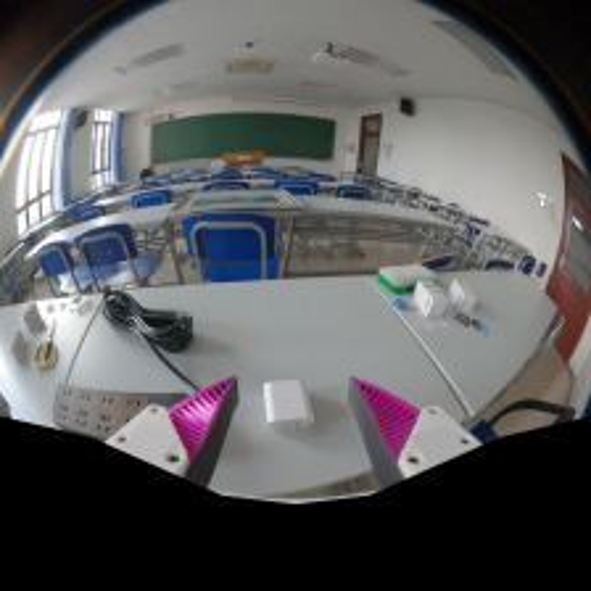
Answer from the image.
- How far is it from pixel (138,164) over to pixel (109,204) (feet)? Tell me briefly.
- 17.6 feet or so.
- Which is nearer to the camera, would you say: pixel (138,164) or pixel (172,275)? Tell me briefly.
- That's pixel (172,275).
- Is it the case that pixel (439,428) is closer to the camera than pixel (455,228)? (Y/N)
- Y.
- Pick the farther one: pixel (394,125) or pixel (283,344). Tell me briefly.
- Pixel (394,125) sits farther back.
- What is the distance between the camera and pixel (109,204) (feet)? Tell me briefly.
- It's 4.6 feet away.
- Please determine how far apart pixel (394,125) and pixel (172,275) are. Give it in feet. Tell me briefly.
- Approximately 19.0 feet.
